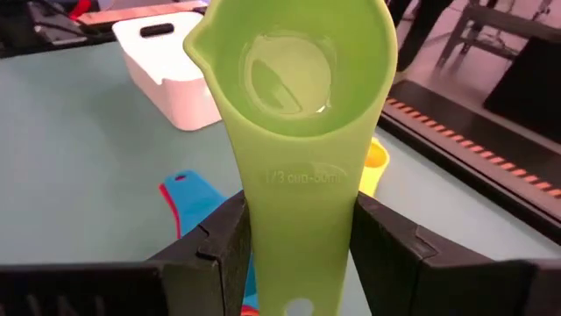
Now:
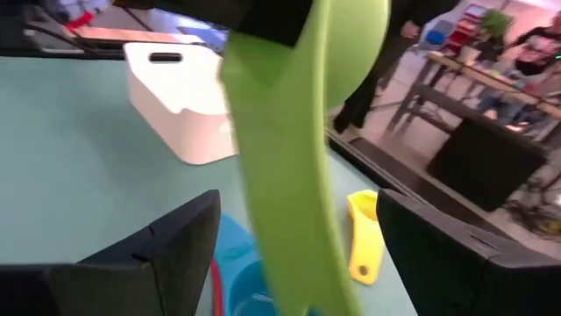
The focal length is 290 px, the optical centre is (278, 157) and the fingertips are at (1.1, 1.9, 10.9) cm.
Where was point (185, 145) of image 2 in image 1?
[176, 113]
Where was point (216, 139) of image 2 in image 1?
[202, 103]
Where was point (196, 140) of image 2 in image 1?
[184, 107]
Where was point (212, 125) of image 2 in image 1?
[194, 90]
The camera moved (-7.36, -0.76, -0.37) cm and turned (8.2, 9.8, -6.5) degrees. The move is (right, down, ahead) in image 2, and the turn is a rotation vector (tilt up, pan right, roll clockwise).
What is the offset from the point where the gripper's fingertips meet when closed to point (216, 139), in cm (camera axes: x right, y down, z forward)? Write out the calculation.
In image 1: (202, 103)
Lens distortion: small
Corrected for the turn = (202, 103) rotated by (-8.2, -9.8, 6.5) degrees = (153, 132)
Disparity in x = 153 − 216 = -63 px
Pixels from centre = 153 − 278 = -125 px
Depth = (focal length × move right − pixels from centre × move ahead) ÷ disparity = (290 × (-7.36) − (-125) × (-0.37)) ÷ (-63) = (-2134.4 − 46.25) ÷ (-63) = -2180.65 ÷ (-63) = 34.6 cm
Right of the camera = (x − centre x) × depth ÷ focal length = (216 − 278) × 34.6 ÷ 290 = -7.4 cm
Down from the camera = (y − centre y) × depth ÷ focal length = (139 − 157) × 34.6 ÷ 290 = -2.1 cm
Offset = (right, down, depth) − fingertips = (-7.4, -2.1, 34.6) − (1.1, 1.9, 10.9) = (-8.5, -4.0, 23.7) cm
Would the fingertips close on that exact spot? no
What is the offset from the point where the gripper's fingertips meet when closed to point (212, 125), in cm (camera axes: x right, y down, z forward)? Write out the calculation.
In image 1: (194, 90)
Lens distortion: small
Corrected for the turn = (194, 90) rotated by (-8.2, -9.8, 6.5) degrees = (146, 117)
Disparity in x = 146 − 212 = -66 px
Pixels from centre = 146 − 278 = -132 px
Depth = (focal length × move right − pixels from centre × move ahead) ÷ disparity = (290 × (-7.36) − (-132) × (-0.37)) ÷ (-66) = (-2134.4 − 48.84) ÷ (-66) = -2183.24 ÷ (-66) = 33.1 cm
Right of the camera = (x − centre x) × depth ÷ focal length = (212 − 278) × 33.1 ÷ 290 = -7.5 cm
Down from the camera = (y − centre y) × depth ÷ focal length = (125 − 157) × 33.1 ÷ 290 = -3.7 cm
Offset = (right, down, depth) − fingertips = (-7.5, -3.7, 33.1) − (1.1, 1.9, 10.9) = (-8.6, -5.6, 22.2) cm
Would the fingertips close on that exact spot? no
